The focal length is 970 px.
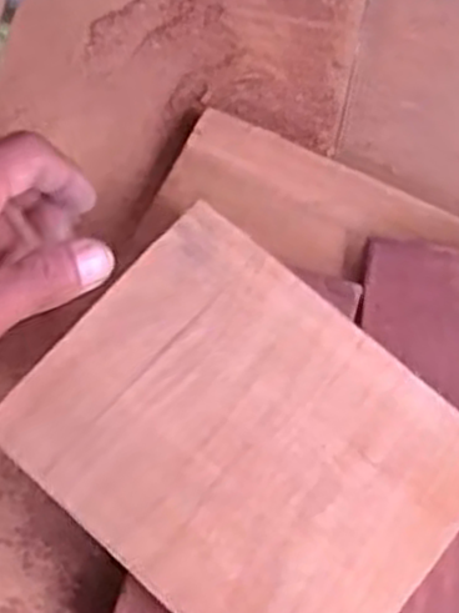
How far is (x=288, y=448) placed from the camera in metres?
0.430

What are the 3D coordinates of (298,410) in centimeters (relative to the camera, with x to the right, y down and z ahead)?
(3.1, 4.6, 43.5)

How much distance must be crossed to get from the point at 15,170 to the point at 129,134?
0.134 metres

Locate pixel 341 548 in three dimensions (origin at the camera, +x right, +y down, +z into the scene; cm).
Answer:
(4.8, 10.3, 41.6)

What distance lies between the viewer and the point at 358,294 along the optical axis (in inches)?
18.23

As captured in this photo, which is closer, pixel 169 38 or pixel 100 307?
pixel 100 307

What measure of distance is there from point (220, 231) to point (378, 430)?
4.69 inches

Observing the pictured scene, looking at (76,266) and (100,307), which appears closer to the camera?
(76,266)

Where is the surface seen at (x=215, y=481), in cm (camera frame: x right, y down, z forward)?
(-0.6, 7.6, 42.7)

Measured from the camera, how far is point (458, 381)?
44.4cm

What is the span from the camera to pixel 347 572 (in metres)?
0.413

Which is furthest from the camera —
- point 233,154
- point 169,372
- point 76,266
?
point 233,154

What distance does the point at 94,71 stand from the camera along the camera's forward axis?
0.537 meters

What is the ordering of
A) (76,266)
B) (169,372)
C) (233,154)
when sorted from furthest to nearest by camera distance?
(233,154) → (169,372) → (76,266)

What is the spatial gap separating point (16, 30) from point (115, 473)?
0.874 feet

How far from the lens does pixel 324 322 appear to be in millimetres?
445

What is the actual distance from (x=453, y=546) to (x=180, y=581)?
119 mm

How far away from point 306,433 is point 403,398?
46 millimetres

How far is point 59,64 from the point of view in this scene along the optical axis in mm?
540

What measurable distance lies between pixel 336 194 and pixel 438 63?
10.1 cm

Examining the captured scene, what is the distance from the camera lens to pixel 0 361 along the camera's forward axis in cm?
49.2

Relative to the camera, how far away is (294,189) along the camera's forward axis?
49.2 cm
